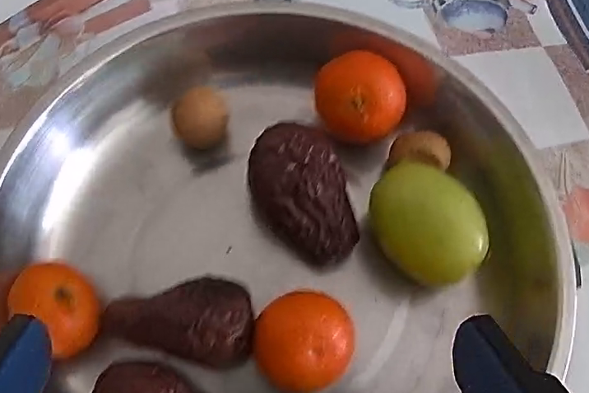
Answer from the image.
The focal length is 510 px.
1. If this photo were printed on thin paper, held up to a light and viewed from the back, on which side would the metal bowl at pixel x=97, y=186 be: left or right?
right
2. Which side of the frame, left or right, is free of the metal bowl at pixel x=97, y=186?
right
